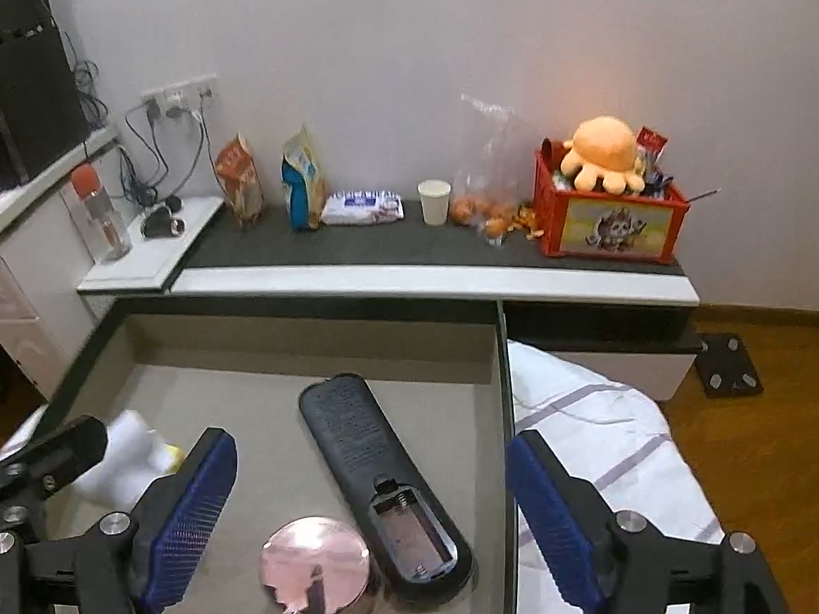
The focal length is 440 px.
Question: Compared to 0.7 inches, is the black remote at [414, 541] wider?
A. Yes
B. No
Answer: A. Yes

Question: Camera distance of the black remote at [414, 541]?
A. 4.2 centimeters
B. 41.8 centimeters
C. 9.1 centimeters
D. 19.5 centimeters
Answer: D. 19.5 centimeters

